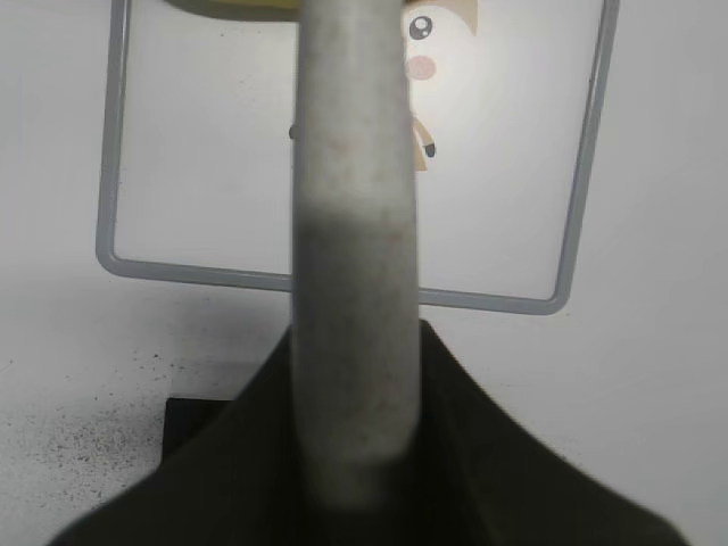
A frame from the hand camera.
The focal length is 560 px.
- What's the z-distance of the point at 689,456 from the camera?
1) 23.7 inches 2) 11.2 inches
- 2)
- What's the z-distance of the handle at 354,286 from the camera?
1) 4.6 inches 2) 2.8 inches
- 2)
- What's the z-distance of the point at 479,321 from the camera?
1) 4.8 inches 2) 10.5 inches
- 2)
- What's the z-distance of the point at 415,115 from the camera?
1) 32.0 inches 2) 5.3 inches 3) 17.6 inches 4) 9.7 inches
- 4)
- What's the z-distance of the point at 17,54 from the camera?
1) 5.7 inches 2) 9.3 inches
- 2)
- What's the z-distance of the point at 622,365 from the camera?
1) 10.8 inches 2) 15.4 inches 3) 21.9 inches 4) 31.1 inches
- 1)
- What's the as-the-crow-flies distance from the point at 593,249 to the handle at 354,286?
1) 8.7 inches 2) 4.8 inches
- 1)
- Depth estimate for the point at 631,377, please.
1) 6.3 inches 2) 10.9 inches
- 2)
